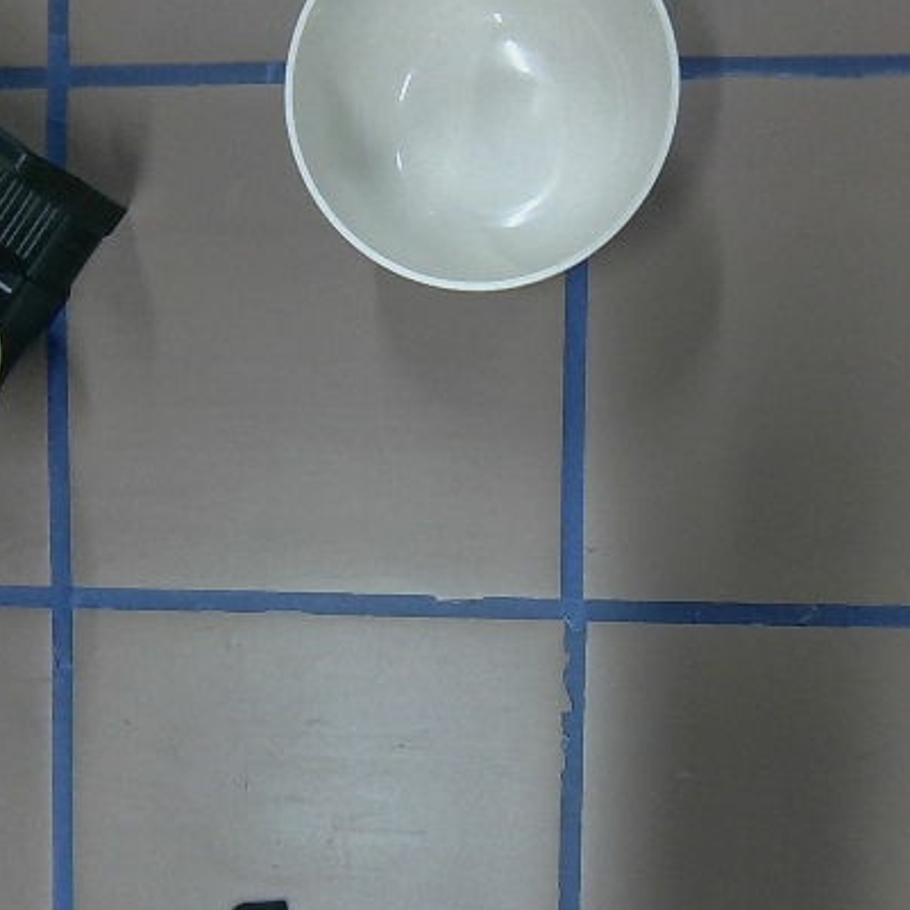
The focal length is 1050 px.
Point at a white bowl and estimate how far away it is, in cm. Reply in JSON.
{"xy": [482, 135], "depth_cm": 45.5}
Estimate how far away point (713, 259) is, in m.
0.459
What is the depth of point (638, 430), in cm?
46.6
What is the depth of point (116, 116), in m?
0.475
